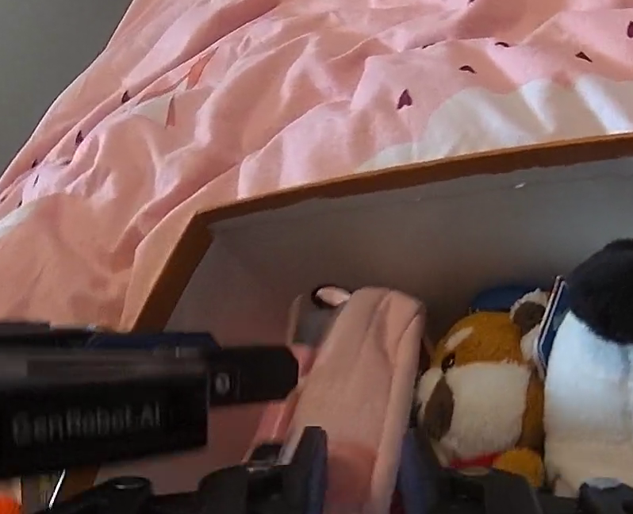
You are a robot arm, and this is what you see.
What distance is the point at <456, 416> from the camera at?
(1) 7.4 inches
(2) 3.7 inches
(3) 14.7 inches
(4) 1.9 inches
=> 1
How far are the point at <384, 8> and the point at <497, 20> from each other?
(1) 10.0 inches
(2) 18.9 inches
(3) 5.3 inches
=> 3
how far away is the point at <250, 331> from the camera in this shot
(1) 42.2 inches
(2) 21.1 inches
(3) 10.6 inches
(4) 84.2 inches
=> 3
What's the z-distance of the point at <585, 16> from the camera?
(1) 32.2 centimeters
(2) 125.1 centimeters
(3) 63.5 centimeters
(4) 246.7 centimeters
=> 1
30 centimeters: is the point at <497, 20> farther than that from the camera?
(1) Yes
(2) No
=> 1
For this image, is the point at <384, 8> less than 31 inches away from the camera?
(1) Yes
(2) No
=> 1
